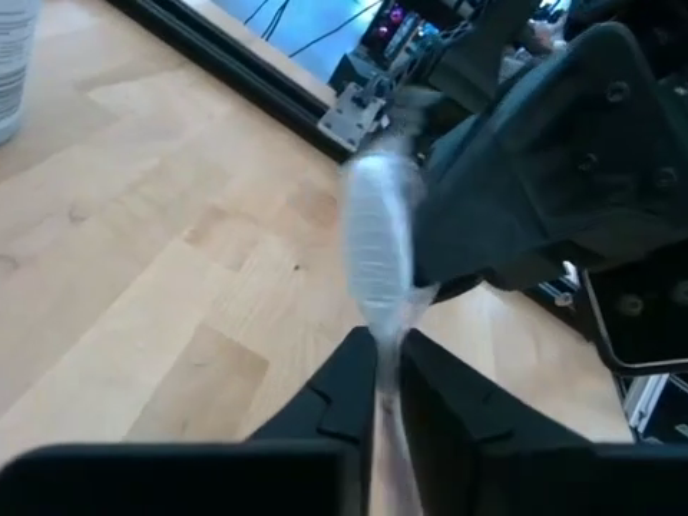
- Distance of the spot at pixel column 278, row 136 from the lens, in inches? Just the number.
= 18.6
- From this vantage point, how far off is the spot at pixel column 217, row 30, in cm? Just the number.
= 51.5
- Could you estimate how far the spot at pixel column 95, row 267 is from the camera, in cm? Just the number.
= 26.0
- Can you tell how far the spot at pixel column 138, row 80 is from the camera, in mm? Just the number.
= 401
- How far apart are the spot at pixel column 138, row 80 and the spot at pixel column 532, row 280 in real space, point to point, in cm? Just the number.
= 38.2
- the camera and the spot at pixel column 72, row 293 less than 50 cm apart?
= yes
